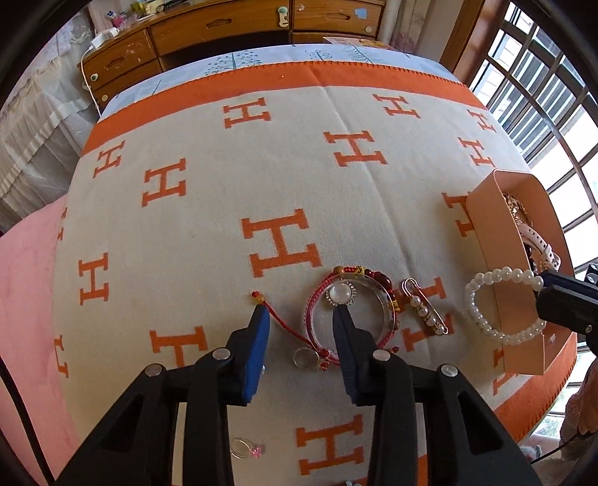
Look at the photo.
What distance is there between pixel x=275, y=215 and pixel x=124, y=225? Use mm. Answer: ~136 millimeters
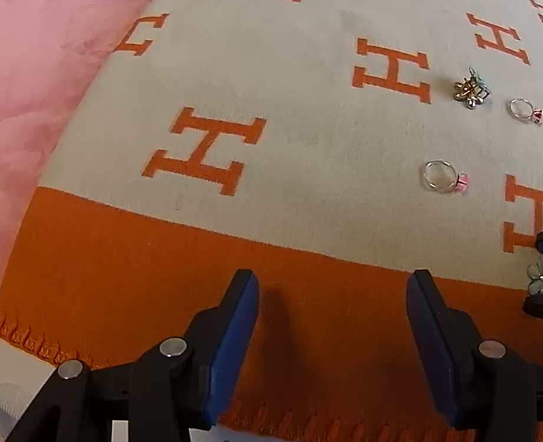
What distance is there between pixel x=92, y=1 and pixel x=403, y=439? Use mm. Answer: ~617 millimeters
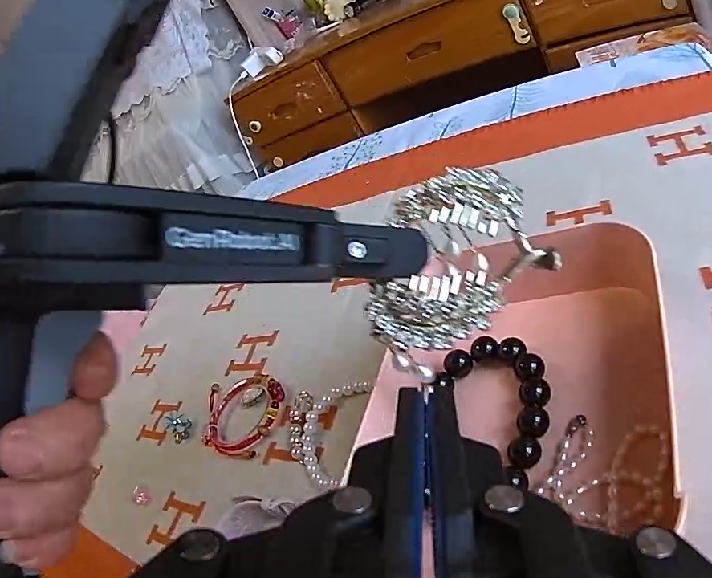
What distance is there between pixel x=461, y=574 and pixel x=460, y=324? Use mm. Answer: ~98 millimeters
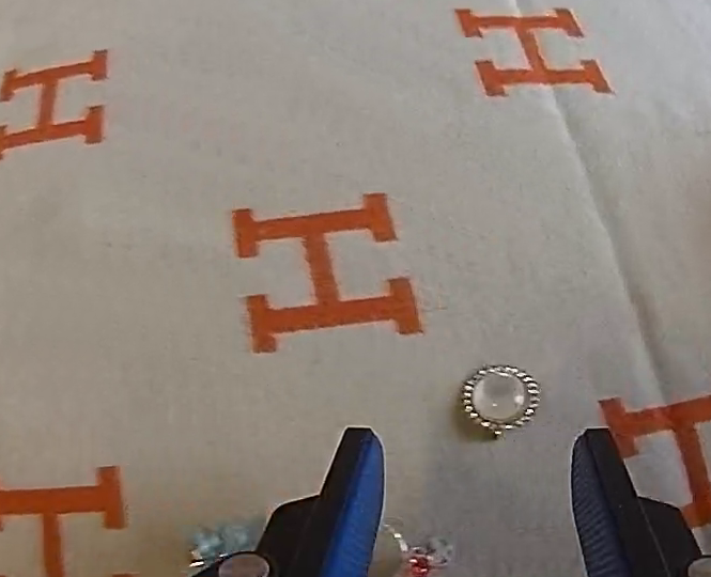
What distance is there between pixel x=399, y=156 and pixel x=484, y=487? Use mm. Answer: ~101 millimeters
